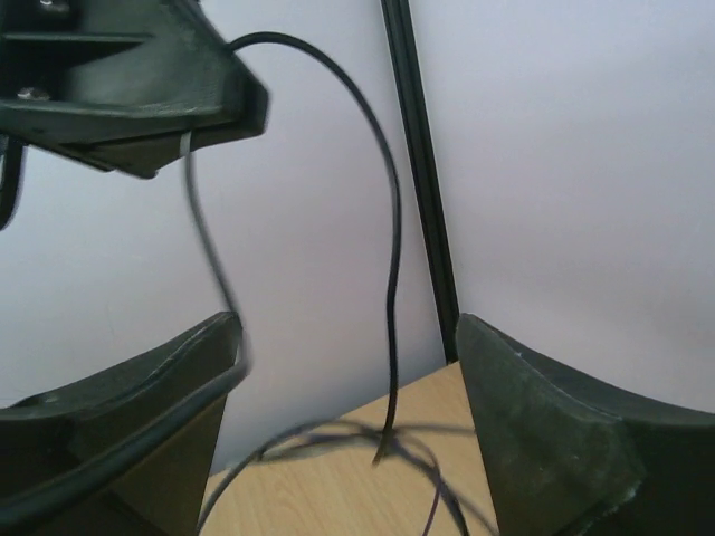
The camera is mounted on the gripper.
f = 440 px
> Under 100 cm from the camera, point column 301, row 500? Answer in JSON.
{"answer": true}
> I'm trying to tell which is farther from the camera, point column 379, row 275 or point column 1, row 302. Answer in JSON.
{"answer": "point column 379, row 275"}
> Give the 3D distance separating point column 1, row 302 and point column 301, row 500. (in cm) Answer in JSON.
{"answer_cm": 45.9}
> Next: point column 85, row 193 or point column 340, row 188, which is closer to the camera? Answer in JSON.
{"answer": "point column 85, row 193"}
